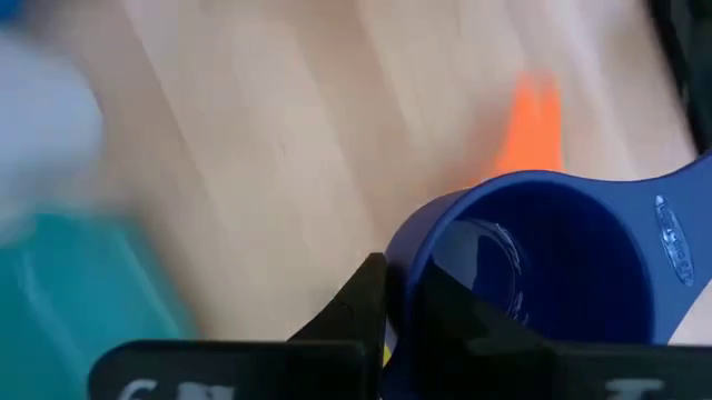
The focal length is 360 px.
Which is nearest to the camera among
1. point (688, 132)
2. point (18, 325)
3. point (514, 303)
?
point (514, 303)

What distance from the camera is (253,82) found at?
0.794 ft

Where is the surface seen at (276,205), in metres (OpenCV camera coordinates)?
(-0.057, 0.001, 0.248)

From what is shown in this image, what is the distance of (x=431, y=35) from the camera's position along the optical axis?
0.805ft

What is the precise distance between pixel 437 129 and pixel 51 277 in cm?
28.2

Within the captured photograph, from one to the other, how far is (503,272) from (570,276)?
0.023m

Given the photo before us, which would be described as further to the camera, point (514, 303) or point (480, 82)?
point (480, 82)

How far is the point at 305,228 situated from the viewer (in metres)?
0.250

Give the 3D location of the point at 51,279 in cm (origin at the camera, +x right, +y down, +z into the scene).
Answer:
(-20.8, 5.1, 24.1)

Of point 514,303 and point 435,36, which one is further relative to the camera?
point 435,36

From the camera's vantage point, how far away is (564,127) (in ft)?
0.837

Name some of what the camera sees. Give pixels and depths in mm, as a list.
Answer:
- dark blue measuring cup (534, 261): 129 mm

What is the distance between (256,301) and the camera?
25.1 centimetres

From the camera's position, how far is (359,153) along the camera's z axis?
0.816 feet

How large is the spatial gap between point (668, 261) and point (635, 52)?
0.731 feet

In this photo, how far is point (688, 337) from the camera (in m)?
0.268

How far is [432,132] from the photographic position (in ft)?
0.822

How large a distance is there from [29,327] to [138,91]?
0.563ft
